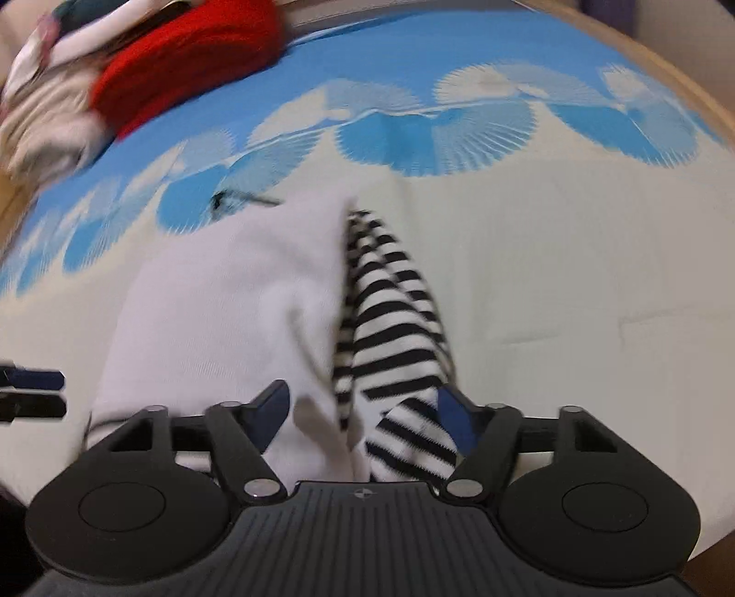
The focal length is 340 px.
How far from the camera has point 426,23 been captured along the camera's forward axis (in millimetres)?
684

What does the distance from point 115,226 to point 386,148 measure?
478mm

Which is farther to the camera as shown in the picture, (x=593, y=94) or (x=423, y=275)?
(x=593, y=94)

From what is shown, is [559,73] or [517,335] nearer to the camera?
[517,335]

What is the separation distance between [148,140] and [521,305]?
917 mm

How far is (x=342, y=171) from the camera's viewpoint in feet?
1.215

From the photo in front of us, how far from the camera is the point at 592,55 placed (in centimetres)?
44.7

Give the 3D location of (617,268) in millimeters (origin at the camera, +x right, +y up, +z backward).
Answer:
(210, 36, -231)

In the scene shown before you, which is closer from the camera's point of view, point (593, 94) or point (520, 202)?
point (520, 202)

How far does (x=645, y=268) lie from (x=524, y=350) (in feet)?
0.481

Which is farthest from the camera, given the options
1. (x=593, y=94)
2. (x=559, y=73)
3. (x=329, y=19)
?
(x=329, y=19)

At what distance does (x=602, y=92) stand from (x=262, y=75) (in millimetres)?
755

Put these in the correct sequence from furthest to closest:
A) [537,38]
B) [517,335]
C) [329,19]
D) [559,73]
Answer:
[329,19] > [537,38] > [559,73] > [517,335]

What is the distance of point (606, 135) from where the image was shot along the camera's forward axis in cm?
31.8

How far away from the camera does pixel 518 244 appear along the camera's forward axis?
26.5 centimetres

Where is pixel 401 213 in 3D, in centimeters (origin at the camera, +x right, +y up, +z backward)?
(3.2, 9.1, -31.1)

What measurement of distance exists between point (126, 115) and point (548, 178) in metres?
1.090

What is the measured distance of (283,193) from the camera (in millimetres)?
376

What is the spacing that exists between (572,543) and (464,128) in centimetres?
43.2

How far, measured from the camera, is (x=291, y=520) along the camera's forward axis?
50 mm

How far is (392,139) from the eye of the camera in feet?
1.259

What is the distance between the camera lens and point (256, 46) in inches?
25.39

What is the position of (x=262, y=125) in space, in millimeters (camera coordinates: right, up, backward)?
(-177, 317, -506)
